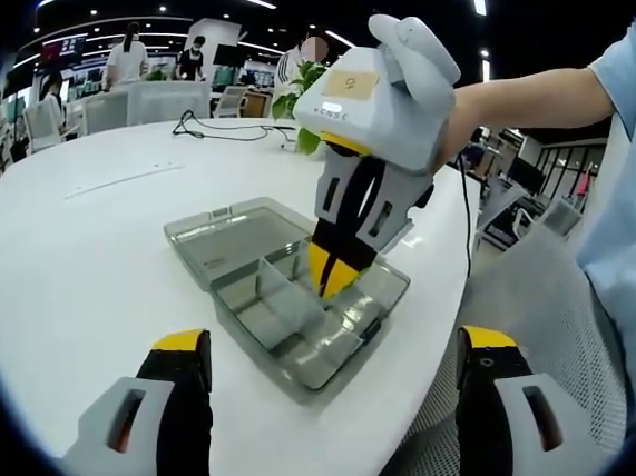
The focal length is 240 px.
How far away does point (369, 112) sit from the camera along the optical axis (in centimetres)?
8.4

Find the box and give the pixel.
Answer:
(305,382)

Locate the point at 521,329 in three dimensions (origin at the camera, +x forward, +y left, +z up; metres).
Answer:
(0.177, -0.230, -0.110)

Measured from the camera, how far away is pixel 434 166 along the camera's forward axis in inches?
5.22

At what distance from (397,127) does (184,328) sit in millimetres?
216

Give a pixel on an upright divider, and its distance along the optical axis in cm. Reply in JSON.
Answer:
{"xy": [274, 286], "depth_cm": 20.3}

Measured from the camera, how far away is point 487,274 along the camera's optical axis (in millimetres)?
304

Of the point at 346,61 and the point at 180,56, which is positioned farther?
the point at 180,56

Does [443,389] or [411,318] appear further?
[411,318]

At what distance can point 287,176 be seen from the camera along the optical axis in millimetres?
513

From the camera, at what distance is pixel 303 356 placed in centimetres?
18.4

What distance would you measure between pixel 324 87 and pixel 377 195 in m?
0.088

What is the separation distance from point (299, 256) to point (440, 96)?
0.685ft

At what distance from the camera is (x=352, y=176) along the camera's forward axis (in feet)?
0.531

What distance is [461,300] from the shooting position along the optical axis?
1.026ft

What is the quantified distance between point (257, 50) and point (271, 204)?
5544 millimetres

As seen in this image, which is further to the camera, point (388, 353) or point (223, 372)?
point (388, 353)

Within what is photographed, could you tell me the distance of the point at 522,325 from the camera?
0.178 metres

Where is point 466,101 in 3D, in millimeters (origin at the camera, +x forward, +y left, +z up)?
(129, -111, 103)
